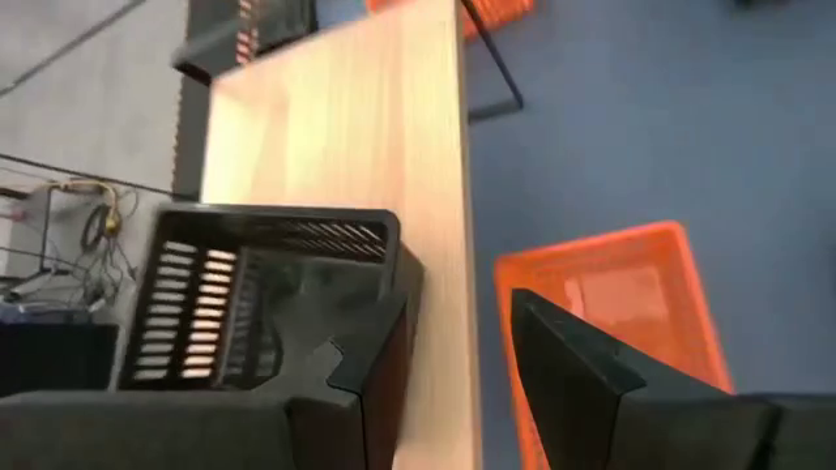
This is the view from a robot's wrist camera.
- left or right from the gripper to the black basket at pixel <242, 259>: left
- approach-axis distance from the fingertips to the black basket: 14.2 cm
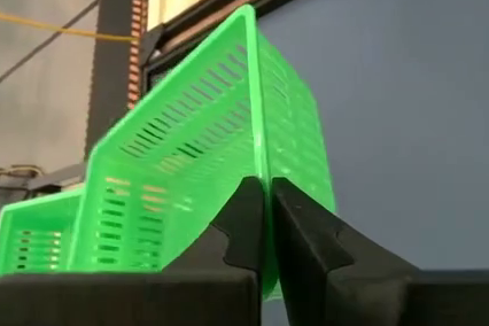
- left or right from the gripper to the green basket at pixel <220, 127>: left
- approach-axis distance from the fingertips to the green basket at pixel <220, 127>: 10.1 cm
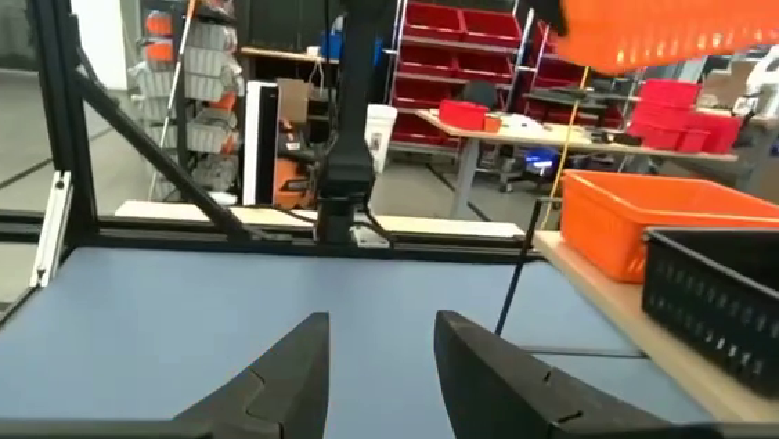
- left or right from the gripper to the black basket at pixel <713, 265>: right
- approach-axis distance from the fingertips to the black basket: 12.9 cm
